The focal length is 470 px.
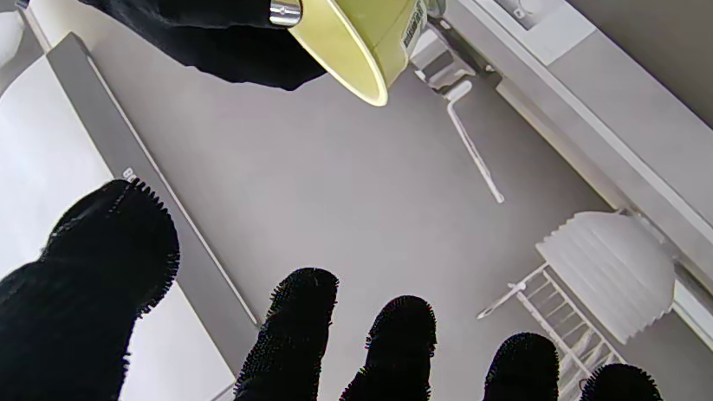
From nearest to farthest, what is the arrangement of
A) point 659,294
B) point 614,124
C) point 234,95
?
point 659,294
point 614,124
point 234,95

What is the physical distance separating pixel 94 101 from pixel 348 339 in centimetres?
42.8

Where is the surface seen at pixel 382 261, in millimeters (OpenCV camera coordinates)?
(25, 59, 456)

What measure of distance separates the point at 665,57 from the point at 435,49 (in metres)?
0.200

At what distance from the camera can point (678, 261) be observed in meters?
0.402

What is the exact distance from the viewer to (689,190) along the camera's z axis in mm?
415

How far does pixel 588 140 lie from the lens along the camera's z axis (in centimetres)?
44.2

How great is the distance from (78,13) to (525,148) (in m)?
0.586

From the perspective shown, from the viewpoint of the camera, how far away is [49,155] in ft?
1.922

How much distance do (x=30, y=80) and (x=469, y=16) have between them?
0.555m

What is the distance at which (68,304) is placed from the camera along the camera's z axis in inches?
2.30

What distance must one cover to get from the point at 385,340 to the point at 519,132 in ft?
1.192

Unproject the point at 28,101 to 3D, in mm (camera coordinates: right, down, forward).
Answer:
(-430, -129, 610)

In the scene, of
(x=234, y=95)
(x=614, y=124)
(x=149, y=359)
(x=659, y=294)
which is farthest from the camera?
(x=234, y=95)

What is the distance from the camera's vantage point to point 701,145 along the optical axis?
1.383ft

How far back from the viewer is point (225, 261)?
0.495m

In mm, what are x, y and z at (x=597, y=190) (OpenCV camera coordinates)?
(214, -8, 430)

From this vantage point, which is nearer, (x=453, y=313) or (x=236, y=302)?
(x=453, y=313)

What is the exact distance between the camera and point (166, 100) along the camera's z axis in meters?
0.562

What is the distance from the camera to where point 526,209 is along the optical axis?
438 millimetres

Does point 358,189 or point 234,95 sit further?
point 234,95

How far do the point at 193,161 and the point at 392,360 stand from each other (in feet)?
1.479

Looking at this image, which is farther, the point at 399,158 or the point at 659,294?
the point at 399,158
